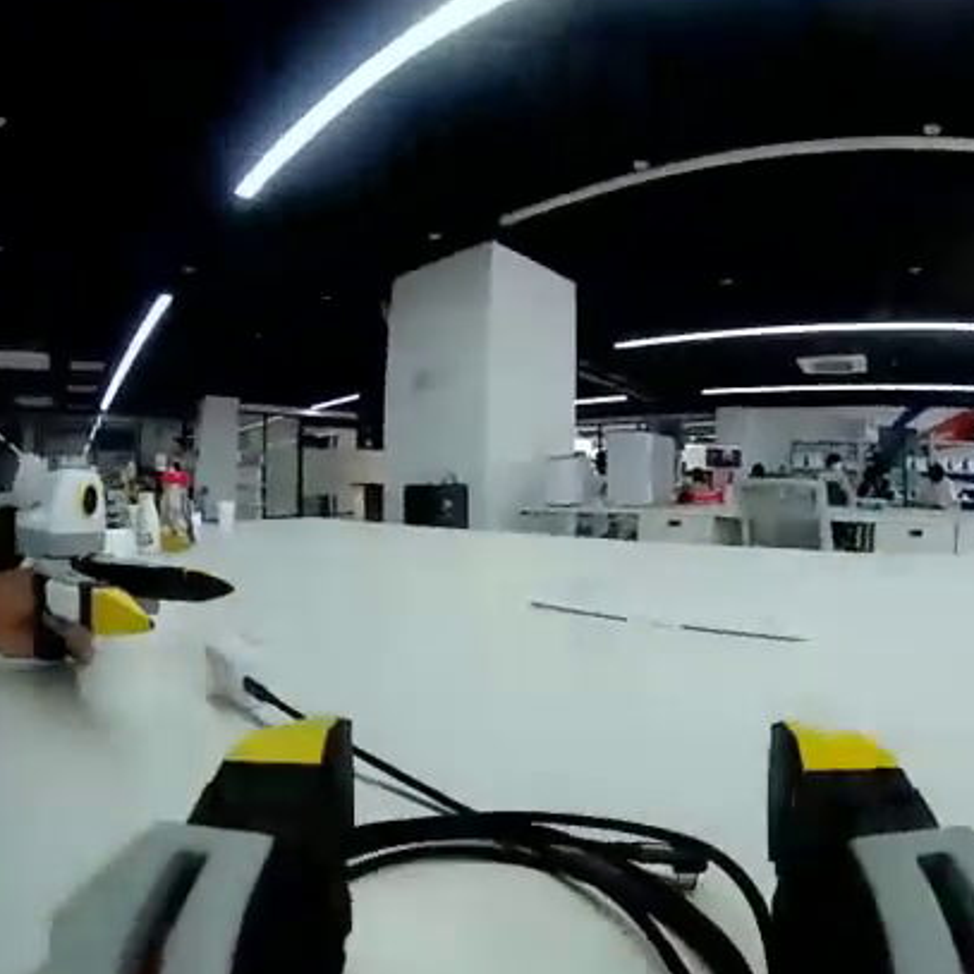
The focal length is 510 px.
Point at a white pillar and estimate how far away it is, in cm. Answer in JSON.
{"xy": [477, 393], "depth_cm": 323.7}
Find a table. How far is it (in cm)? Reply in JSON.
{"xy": [963, 692], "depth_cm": 24.3}
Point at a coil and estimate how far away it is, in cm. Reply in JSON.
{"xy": [592, 865], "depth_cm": 13.9}
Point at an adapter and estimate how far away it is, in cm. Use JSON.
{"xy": [228, 671], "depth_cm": 25.3}
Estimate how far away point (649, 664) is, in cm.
36.9
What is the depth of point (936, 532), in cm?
184.1
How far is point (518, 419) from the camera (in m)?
3.436
